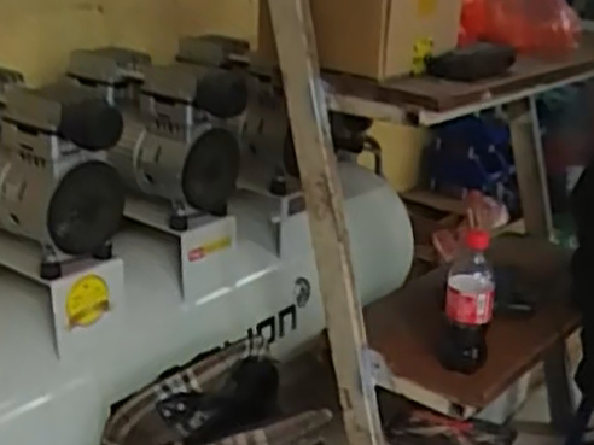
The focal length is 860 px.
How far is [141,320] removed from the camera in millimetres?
1221

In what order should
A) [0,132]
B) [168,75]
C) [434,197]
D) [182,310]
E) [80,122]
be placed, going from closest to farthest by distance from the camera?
[80,122] → [0,132] → [168,75] → [182,310] → [434,197]

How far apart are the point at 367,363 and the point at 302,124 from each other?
1.106 ft

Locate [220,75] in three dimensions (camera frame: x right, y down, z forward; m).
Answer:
(-0.096, -0.185, 1.089)

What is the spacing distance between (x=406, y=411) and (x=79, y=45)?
0.872m

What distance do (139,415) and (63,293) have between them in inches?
7.03

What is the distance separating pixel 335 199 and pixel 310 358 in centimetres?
58.5

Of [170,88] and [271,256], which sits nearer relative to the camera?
[170,88]

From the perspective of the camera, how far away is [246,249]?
1353 mm

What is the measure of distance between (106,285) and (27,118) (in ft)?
0.769

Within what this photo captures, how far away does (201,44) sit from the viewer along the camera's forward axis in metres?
1.220

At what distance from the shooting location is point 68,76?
3.771ft

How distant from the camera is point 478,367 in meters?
1.128

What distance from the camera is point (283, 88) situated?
1031mm

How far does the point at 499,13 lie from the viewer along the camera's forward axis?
1098mm

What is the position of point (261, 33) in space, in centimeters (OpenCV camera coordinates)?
(-4.3, -22.9, 104.9)

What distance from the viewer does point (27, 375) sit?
3.525ft

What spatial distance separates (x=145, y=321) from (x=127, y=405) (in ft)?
0.540

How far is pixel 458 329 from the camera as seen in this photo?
1123mm

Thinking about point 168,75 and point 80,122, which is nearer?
point 80,122

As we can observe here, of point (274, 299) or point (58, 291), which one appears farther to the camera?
point (274, 299)

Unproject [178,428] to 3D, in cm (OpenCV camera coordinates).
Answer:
(-14.7, 25.5, 106.6)

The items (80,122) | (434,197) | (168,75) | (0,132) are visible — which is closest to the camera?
(80,122)
